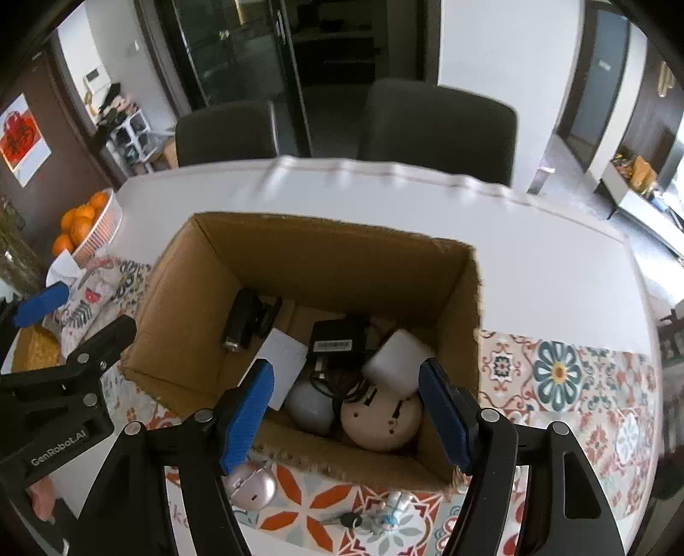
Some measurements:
The image puts the white card located at <282, 357> at a depth of 10.3 inches.
Between the white cube located at <396, 362> and the surface at <305, 465>, the one that lies farther from the camera is the white cube located at <396, 362>.
The distance between the lens and the pinkish computer mouse located at <252, 488> is 7.8 inches.
The estimated distance from the pinkish computer mouse located at <252, 488> to the white card located at <282, 357> is 5.7 inches.
